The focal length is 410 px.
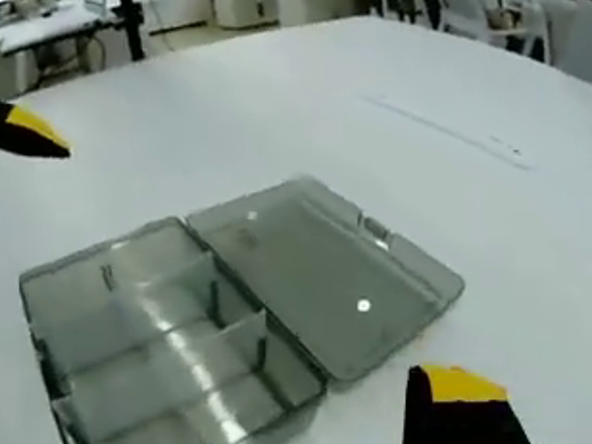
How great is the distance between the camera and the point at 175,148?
44.4cm

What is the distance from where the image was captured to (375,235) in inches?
11.25

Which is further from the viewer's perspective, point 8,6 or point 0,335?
point 8,6

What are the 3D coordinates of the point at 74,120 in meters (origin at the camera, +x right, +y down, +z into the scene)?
(-0.326, -0.153, 0.526)

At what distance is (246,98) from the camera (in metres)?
0.57

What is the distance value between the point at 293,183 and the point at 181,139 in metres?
0.20

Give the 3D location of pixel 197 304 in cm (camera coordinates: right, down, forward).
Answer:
(-6.4, 5.6, 26.3)

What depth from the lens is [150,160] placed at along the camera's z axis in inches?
16.58

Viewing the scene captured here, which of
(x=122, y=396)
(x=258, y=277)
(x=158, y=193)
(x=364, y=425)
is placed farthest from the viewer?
(x=158, y=193)

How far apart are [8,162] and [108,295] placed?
1.036 ft

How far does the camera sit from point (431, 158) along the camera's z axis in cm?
43.3

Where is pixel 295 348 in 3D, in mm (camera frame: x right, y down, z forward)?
(2, 61, 193)

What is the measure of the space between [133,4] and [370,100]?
2.291 ft

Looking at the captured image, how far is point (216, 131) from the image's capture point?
18.87 inches

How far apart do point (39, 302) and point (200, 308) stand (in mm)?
106

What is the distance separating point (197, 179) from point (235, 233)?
130 millimetres

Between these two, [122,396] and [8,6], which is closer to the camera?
[122,396]

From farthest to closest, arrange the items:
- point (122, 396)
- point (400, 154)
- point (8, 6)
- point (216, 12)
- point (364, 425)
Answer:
point (216, 12) → point (8, 6) → point (400, 154) → point (364, 425) → point (122, 396)

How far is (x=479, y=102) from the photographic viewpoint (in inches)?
22.90

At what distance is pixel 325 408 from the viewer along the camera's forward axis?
0.688ft

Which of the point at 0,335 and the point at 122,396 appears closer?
the point at 122,396

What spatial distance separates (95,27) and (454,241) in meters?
0.82

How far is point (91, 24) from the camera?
72.0 centimetres
